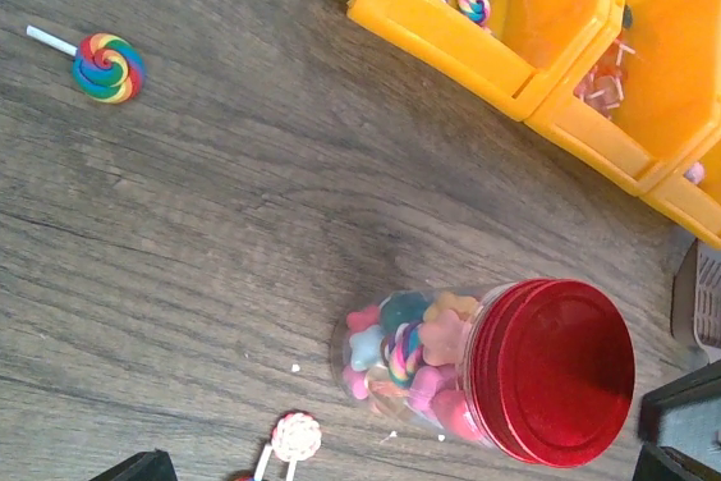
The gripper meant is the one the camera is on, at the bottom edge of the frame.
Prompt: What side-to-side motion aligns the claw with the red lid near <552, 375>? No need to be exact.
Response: 49 mm right

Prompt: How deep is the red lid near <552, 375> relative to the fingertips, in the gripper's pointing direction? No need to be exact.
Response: 67 mm

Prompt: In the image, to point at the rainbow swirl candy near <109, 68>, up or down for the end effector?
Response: up

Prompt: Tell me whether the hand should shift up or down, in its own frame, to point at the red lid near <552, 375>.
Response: down

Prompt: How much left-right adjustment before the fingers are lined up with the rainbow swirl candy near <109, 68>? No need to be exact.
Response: 121 mm left

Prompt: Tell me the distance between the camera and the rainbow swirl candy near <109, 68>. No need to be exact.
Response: 202 mm

